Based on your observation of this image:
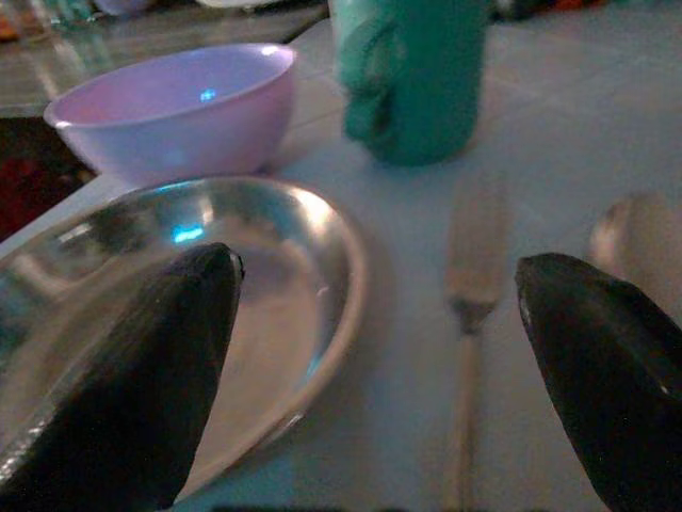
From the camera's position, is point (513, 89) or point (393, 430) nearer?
point (393, 430)

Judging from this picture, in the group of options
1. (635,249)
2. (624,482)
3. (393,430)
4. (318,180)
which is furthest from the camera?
(318,180)

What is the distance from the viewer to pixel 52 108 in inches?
9.44

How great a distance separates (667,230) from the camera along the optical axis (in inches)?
6.56

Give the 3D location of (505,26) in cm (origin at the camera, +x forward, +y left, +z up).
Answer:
(48.1, -18.6, 25.4)

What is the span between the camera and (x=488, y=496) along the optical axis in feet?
0.368

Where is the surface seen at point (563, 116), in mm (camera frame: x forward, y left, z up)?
(287, -150, 91)

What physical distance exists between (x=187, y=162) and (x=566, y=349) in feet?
0.625

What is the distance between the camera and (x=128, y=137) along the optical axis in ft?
0.658

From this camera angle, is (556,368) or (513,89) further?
(513,89)

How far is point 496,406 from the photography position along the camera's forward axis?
0.430 ft

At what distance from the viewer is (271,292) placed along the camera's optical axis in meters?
0.180

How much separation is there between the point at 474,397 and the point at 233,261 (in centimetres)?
8.8

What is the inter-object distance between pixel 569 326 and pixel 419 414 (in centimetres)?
6.9

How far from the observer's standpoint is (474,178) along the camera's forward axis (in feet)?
0.785

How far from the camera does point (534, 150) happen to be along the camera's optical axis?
0.256m

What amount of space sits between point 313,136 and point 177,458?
0.273 m

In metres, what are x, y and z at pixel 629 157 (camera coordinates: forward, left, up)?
(0.236, -0.159, 0.052)

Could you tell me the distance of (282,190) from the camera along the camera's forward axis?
189 mm

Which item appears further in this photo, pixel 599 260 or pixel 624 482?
pixel 599 260

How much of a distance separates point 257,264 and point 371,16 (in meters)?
0.122

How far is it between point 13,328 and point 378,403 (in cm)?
14.7

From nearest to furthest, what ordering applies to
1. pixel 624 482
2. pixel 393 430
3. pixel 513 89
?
pixel 624 482, pixel 393 430, pixel 513 89
